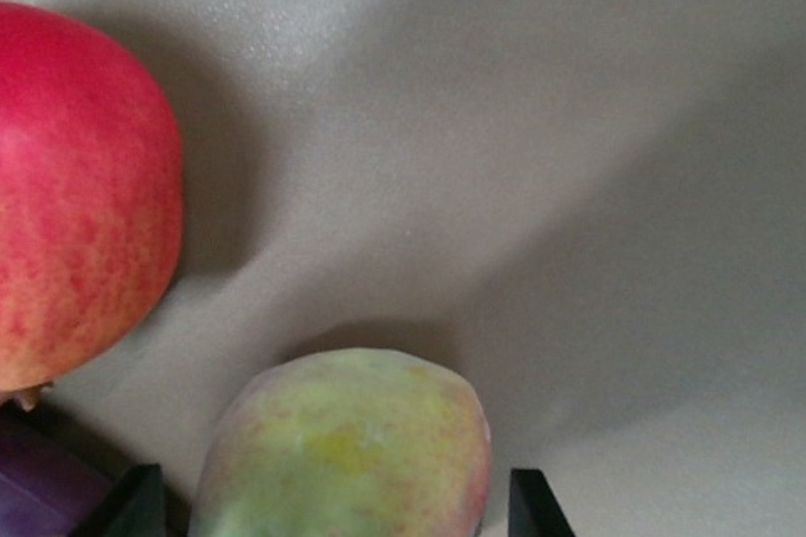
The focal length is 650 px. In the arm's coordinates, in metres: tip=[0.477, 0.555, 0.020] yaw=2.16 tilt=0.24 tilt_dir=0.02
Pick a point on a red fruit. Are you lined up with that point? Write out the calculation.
Red fruit: at (12, 147)
Where the gripper would land: (341, 487)
Offset right in the picture ≈ -0.044 m
Offset up in the picture ≈ 0.092 m
Picture right, in the arm's axes = (cos(yaw), sin(yaw)) = (cos(2.16), sin(2.16)) = (-0.556, 0.831)
Picture up, in the arm's axes = (-sin(yaw), cos(yaw)) = (-0.831, -0.556)
Move = offset right × picture right + offset up × picture up = -0.044 × (-0.556, 0.831) + 0.092 × (-0.831, -0.556) = (-0.052, -0.088) m
Target = tip + move = (0.477, 0.555) + (-0.052, -0.088) = (0.425, 0.467) m
Length of the move = √((-0.052)² + (-0.088)²) = 0.102 m
Lined up (within 0.02 m)? 0.102 ≥ 0.02, so no
